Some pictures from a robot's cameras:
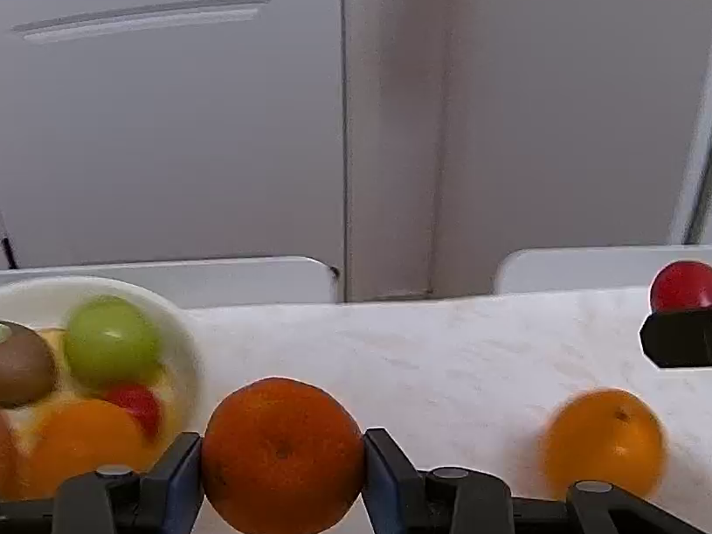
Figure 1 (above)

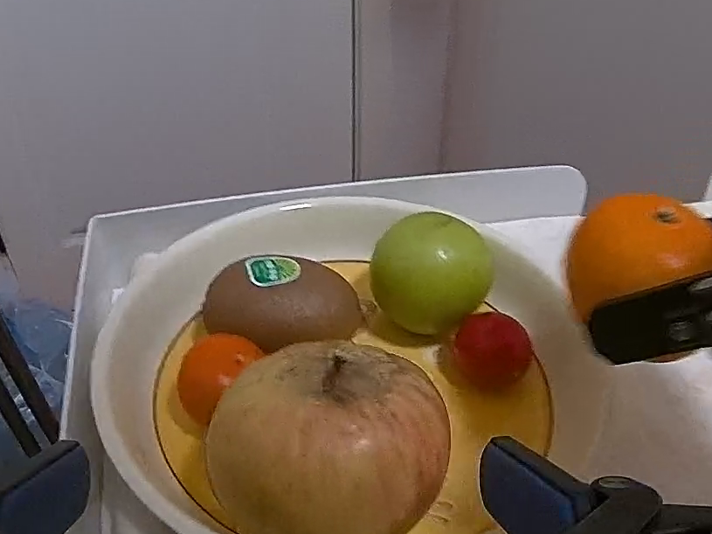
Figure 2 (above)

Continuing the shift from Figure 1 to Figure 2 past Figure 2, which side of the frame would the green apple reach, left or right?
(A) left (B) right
(B)
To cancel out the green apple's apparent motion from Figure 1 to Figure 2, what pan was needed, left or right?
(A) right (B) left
(A)
